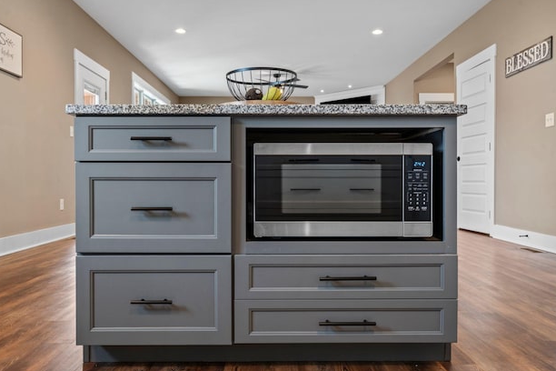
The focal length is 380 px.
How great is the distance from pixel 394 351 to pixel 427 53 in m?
5.84

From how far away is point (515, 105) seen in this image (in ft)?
12.4

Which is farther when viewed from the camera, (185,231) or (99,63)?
(99,63)

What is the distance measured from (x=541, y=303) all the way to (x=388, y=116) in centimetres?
139

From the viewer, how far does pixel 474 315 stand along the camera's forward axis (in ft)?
5.56

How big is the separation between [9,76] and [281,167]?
3.10 meters

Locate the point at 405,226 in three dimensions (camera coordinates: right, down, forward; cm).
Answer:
(41, 13, 123)

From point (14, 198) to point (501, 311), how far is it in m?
3.60

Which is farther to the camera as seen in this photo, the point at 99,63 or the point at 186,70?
the point at 186,70

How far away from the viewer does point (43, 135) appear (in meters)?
3.62

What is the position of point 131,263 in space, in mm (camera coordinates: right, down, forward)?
(-452, 239, 1168)

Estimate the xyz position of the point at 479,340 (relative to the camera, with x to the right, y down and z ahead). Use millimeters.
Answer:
(743, 572, 1418)

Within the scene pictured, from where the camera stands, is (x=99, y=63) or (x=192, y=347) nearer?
(x=192, y=347)

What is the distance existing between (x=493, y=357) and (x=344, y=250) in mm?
631

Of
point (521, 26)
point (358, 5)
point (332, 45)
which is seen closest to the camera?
point (521, 26)

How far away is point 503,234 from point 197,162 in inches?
151

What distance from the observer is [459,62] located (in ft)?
16.3

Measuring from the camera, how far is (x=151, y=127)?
1.17 metres

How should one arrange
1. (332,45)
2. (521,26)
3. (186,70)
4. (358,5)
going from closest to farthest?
1. (521,26)
2. (358,5)
3. (332,45)
4. (186,70)

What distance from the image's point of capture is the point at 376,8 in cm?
448

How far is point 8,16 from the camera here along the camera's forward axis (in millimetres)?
3147

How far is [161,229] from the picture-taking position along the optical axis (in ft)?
3.85

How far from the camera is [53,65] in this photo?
12.5 ft
